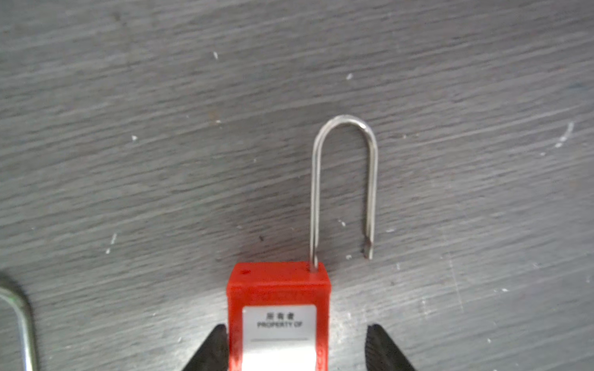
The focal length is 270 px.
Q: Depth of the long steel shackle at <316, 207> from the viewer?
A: roughly 11.5 cm
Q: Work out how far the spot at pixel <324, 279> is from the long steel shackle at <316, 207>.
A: roughly 2.9 cm
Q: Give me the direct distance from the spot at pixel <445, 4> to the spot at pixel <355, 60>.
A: roughly 4.3 cm
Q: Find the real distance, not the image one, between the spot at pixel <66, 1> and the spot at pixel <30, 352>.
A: roughly 13.4 cm
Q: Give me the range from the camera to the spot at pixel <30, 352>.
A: roughly 11.4 cm
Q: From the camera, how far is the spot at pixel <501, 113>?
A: roughly 11.6 cm
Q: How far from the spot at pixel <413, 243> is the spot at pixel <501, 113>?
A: roughly 6.7 cm
